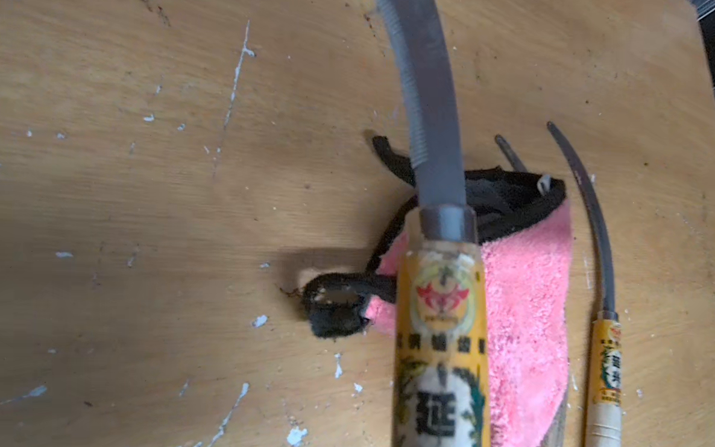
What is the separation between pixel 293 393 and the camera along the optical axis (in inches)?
7.59

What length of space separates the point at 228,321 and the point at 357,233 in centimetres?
7.9

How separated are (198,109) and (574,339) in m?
0.282

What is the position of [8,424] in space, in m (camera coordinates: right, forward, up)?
(-0.117, 0.157, -0.066)

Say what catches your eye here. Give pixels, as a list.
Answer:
- labelled sickle (438,351)

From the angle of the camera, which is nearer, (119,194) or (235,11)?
(119,194)

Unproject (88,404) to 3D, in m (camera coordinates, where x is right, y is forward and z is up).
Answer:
(-0.098, 0.165, -0.065)

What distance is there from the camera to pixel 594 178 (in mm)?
349

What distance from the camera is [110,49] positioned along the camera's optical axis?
21.0 centimetres

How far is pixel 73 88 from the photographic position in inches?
7.83

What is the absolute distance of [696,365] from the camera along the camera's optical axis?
1.149ft

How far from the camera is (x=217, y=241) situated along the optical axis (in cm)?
20.2

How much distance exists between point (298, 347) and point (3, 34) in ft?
0.530

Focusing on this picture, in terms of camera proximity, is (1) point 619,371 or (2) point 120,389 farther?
(1) point 619,371

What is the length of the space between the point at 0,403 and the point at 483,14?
0.360 meters

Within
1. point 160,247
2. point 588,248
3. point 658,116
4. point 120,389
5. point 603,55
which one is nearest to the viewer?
point 120,389

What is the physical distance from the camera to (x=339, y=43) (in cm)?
26.5

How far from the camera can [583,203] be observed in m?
0.333
